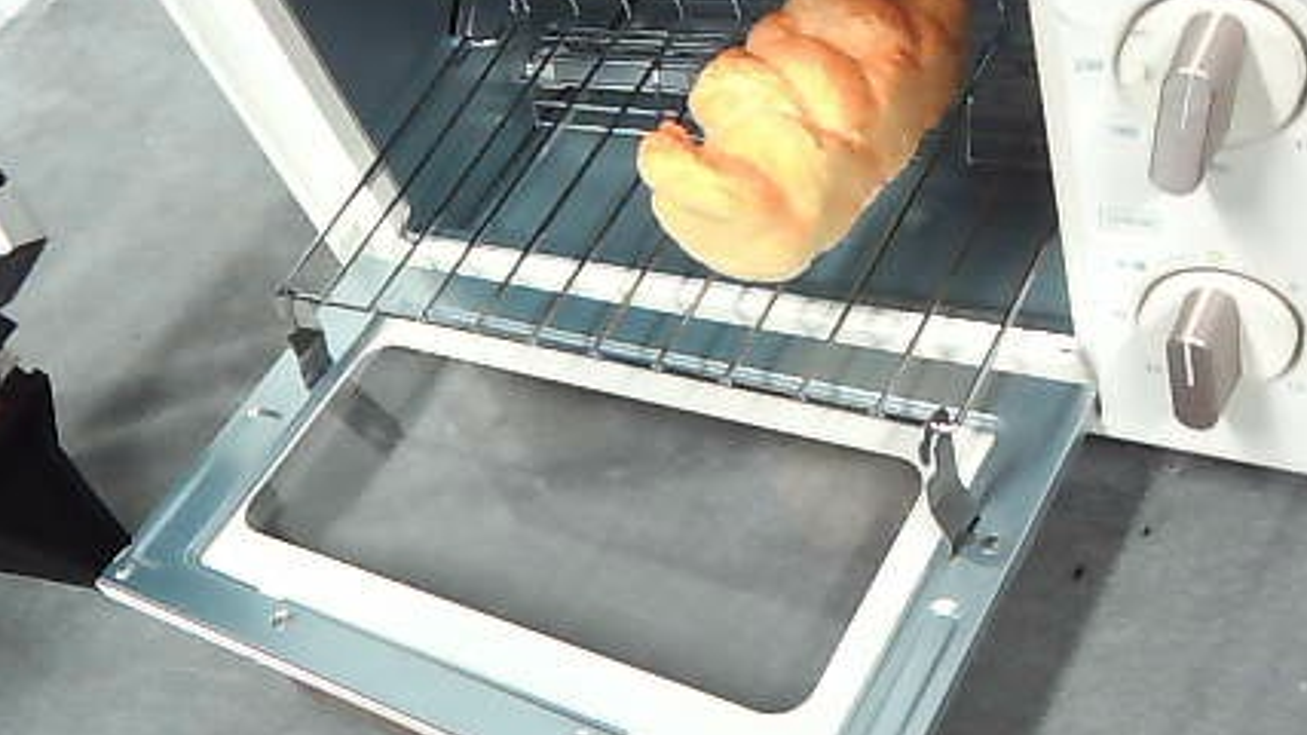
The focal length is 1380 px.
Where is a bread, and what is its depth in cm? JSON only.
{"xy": [812, 114], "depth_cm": 36.6}
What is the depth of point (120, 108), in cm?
77.4
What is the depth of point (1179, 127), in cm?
26.7
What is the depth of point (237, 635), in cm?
44.4
